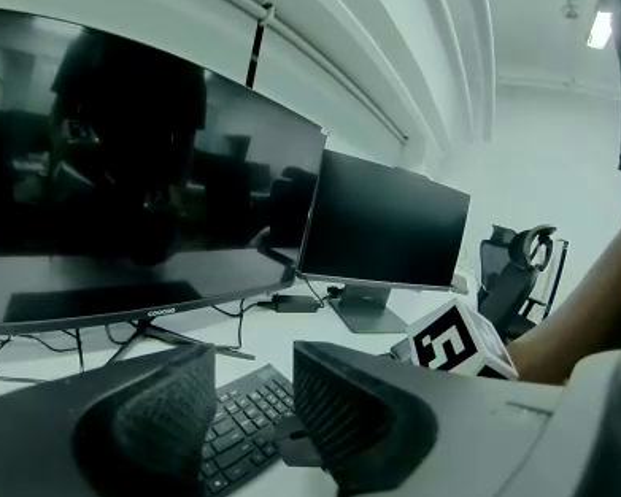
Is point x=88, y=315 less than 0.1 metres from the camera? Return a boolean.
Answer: False
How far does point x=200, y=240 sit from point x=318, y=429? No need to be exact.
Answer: About 0.31 metres.
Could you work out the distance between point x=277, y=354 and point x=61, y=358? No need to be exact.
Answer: About 0.40 metres.
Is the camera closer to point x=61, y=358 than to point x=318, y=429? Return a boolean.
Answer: False
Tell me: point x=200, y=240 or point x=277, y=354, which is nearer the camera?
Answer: Point x=200, y=240.
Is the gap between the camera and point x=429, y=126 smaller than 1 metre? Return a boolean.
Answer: False
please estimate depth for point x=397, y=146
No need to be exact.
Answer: About 2.03 metres.
